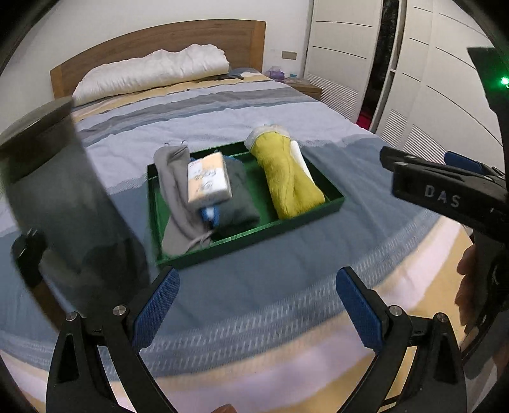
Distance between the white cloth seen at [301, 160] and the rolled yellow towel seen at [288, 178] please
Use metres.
0.059 metres

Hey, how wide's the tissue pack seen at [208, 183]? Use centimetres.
5.5 centimetres

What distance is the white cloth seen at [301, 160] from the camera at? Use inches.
12.8 inches

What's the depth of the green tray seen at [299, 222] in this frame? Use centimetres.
27.6 centimetres

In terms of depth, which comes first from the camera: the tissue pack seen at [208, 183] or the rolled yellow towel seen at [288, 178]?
the tissue pack

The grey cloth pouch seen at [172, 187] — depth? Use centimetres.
28.0 centimetres

